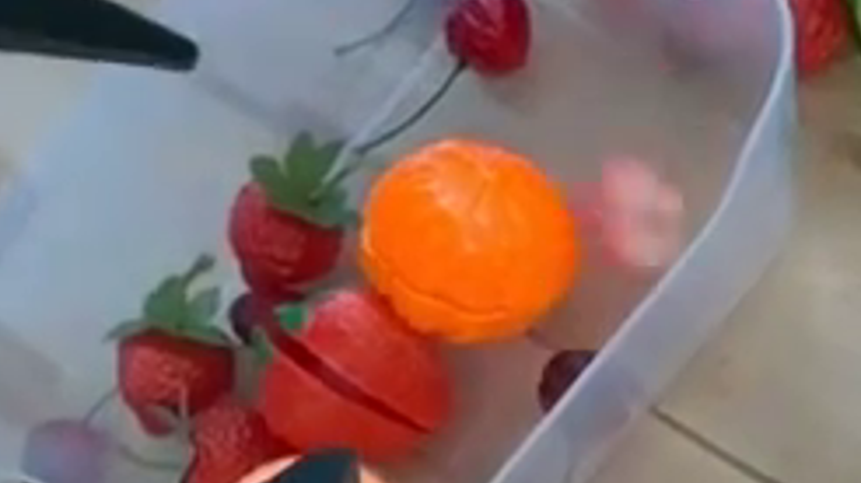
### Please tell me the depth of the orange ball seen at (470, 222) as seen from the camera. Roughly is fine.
Close to 10 in.

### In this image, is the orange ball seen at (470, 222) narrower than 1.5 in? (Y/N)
N

